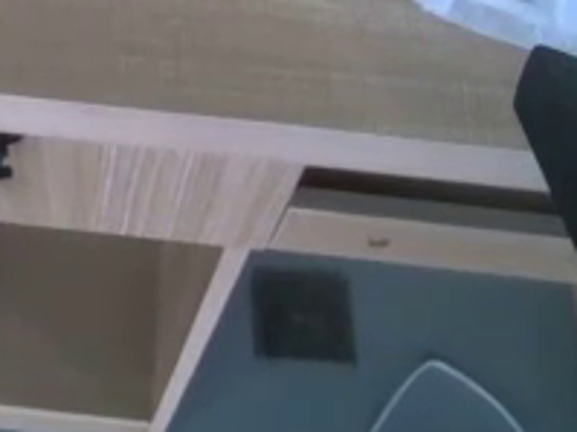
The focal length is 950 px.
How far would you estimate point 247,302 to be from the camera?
112.9 centimetres

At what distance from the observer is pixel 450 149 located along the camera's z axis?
0.421 m

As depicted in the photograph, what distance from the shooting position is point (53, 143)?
423 millimetres

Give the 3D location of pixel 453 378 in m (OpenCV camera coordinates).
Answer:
(0.177, 0.180, 1.153)

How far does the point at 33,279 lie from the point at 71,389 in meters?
0.118

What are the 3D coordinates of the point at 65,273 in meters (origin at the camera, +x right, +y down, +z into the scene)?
(-0.221, 0.062, 0.944)

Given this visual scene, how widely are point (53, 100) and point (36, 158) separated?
0.060 metres

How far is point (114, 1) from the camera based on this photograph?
1.349 feet

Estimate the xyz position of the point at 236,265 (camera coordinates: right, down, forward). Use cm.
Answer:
(-3.2, 3.2, 60.3)

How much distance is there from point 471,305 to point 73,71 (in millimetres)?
880

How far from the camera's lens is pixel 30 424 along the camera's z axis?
3.111 feet

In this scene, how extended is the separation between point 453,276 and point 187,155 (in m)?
0.812

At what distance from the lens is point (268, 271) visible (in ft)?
3.786

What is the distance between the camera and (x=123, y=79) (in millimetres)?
392

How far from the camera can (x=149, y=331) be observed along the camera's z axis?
94.2cm

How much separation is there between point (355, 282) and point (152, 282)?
0.304 meters

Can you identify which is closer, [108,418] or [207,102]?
[207,102]

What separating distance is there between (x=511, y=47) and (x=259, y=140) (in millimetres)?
126

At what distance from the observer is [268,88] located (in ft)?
1.343
